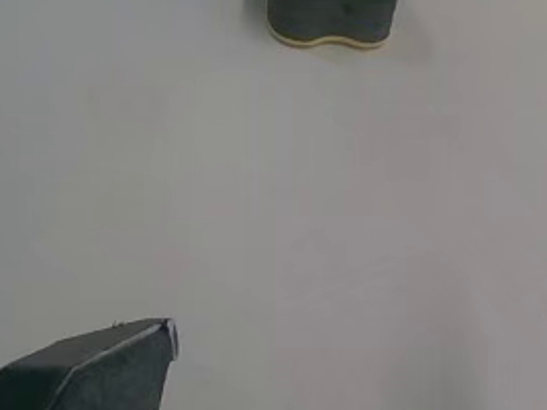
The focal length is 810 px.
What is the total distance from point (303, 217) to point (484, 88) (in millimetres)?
79

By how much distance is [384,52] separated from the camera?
24.8 centimetres

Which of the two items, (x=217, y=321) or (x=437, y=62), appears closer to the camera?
(x=217, y=321)

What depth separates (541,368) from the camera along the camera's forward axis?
0.174 metres

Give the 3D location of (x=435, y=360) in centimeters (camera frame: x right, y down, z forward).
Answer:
(3.6, 3.4, 17.5)

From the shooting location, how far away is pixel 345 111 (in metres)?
0.229

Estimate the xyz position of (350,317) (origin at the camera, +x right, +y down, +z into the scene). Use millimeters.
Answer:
(17, 25, 181)

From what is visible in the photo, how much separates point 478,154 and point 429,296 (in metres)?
0.054

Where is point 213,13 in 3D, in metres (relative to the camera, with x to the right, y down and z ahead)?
(-0.017, -0.056, 0.253)

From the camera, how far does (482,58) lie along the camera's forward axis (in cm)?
25.1

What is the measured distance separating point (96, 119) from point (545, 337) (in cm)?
12.5

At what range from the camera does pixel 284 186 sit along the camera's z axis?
0.681ft

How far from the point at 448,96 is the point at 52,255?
11.9 centimetres

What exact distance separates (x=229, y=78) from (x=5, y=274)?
0.084 metres

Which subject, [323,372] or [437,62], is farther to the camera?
[437,62]

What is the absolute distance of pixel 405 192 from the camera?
209 millimetres

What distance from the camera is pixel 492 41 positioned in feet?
0.841

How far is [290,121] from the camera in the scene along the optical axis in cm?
22.4

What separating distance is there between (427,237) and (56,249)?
8.7 centimetres

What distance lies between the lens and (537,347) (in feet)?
0.585
